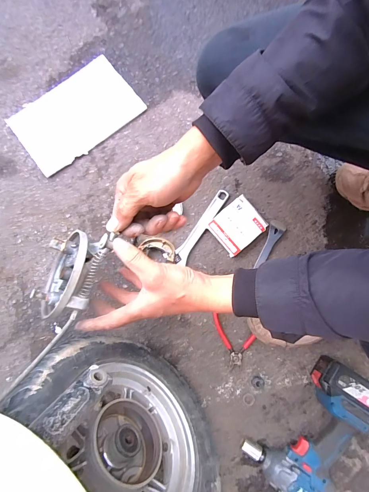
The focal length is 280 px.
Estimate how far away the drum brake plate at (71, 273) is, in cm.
36.8
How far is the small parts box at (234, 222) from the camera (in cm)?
60.6
